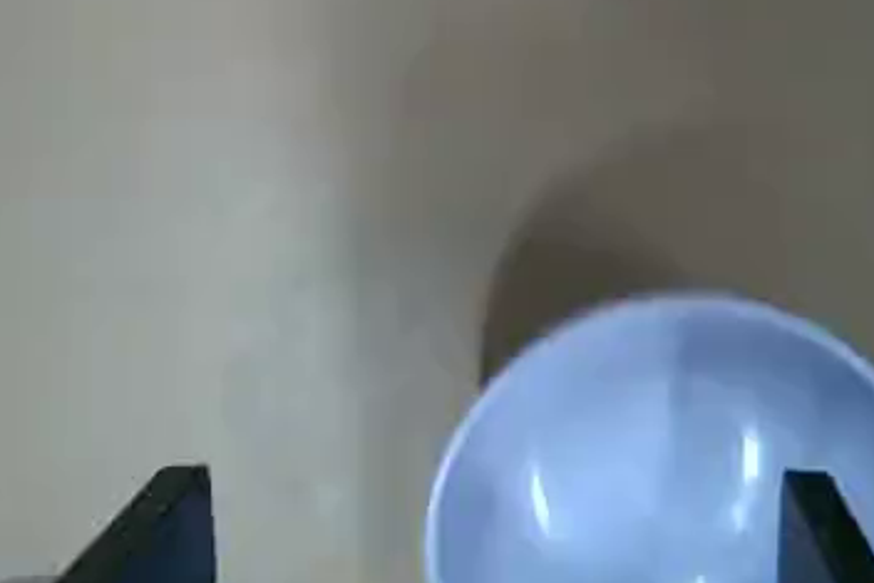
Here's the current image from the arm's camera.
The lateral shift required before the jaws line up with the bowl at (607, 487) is 0.022 m right.
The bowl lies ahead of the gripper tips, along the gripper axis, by 0.114 m.
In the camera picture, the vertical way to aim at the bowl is down.
